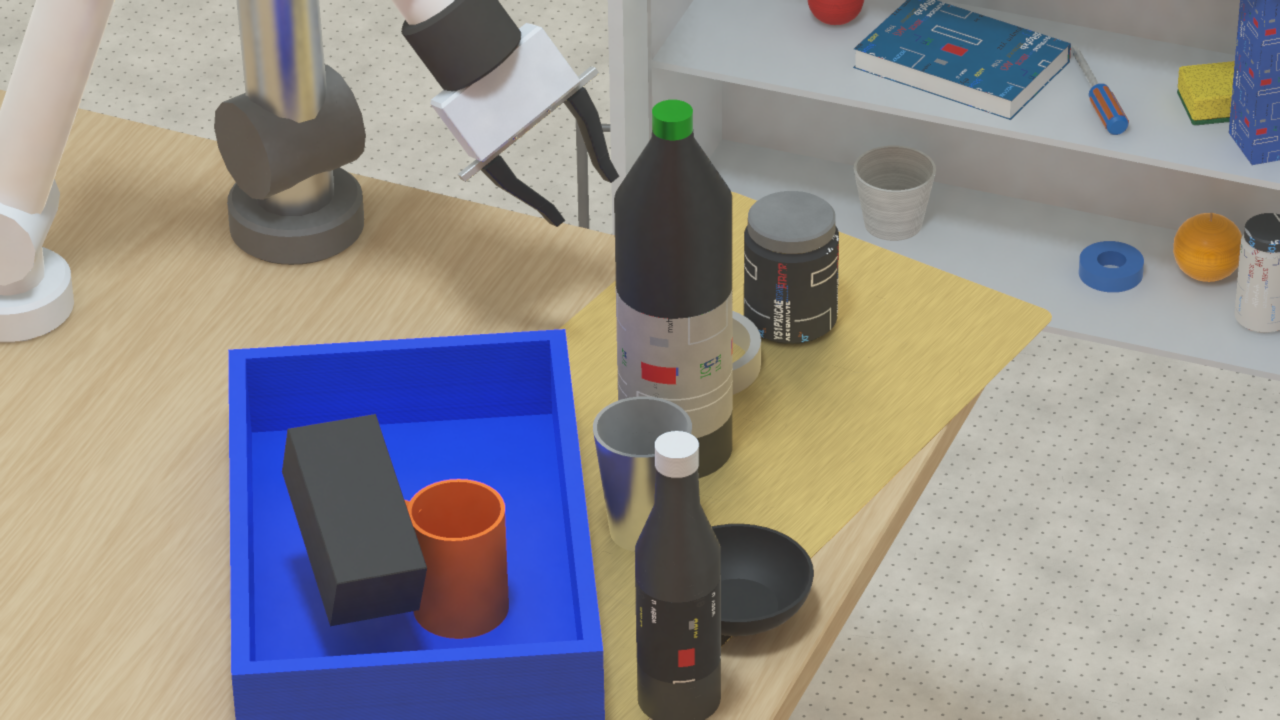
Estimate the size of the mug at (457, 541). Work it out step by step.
Actual size ≈ 11.6 cm
Endpoints: (453, 479), (464, 638)
Size in pixels = √((464 - 453)² + (638 - 479)²) = 159 px
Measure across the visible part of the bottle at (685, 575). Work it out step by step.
Actual size ≈ 5.9 cm
Endpoints: (635, 575), (720, 575)
Size in pixels = 720 - 635 = 85 px
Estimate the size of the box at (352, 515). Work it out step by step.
Actual size ≈ 14.8 cm
Endpoints: (324, 423), (384, 616)
Size in pixels = √((384 - 324)² + (616 - 423)²) = 202 px
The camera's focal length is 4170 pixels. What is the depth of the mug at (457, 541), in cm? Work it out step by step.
Depth = focal length × actual size / size in pixels = 4170 × 11.6 / 159 = 304.2 cm
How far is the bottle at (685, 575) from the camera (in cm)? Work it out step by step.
Depth = focal length × actual size / size in pixels = 4170 × 5.9 / 85 = 289.4 cm
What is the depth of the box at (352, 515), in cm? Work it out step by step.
Depth = focal length × actual size / size in pixels = 4170 × 14.8 / 202 = 305.5 cm
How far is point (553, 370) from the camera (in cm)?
318.3
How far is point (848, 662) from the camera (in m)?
4.066
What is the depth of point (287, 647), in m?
3.039
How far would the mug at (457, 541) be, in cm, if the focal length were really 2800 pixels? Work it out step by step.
Depth = focal length × actual size / size in pixels = 2800 × 11.6 / 159 = 204.3 cm
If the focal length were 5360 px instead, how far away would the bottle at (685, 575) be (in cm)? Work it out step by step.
Depth = focal length × actual size / size in pixels = 5360 × 5.9 / 85 = 372.0 cm
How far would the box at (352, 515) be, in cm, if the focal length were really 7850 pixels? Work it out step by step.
Depth = focal length × actual size / size in pixels = 7850 × 14.8 / 202 = 575.1 cm
